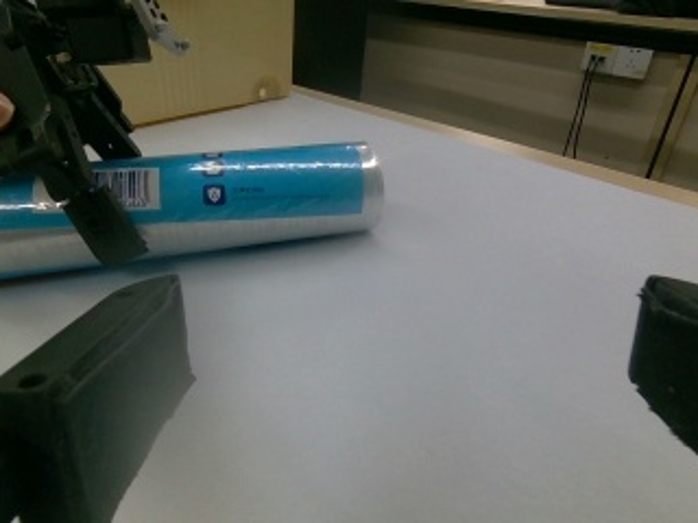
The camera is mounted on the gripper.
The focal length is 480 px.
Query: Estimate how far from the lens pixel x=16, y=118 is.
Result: 20.6 cm
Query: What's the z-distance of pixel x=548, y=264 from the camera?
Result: 29.2 cm
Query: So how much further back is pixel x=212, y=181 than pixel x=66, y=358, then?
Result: 20.3 cm
